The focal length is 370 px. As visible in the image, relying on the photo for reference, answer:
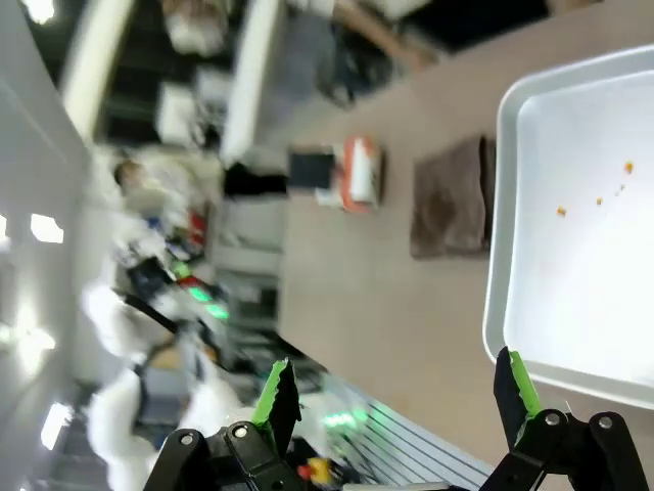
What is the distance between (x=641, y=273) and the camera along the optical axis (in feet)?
0.867

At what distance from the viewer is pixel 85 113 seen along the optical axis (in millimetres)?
3841

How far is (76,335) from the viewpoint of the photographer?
13.855 ft

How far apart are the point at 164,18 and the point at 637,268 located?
5575mm

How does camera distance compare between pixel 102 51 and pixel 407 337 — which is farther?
pixel 102 51

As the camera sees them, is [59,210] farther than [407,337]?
Yes

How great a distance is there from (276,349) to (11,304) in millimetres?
2364

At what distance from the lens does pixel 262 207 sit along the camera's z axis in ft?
12.680

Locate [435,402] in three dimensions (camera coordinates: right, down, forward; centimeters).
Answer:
(16.7, 21.3, 50.1)

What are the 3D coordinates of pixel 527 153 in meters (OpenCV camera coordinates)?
(0.257, -0.128, 0.403)

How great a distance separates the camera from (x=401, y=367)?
1.911ft

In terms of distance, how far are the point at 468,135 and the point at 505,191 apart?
12.6 centimetres

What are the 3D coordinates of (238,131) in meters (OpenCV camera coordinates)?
(-0.448, -0.679, 1.909)

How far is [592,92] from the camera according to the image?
31.5 centimetres

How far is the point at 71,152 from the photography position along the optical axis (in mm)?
3791

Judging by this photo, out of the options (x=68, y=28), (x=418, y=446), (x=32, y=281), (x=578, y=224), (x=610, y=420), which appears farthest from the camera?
(x=68, y=28)

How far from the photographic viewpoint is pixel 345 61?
6.434 ft

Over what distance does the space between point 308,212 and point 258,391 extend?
6.119 ft

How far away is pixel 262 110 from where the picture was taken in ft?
5.761

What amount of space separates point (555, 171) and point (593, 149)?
0.184 feet

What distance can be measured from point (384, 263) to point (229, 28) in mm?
4623

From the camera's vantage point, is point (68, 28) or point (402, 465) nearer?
point (402, 465)

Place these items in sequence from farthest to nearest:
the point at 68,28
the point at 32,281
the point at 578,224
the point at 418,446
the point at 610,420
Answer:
the point at 68,28, the point at 32,281, the point at 418,446, the point at 578,224, the point at 610,420
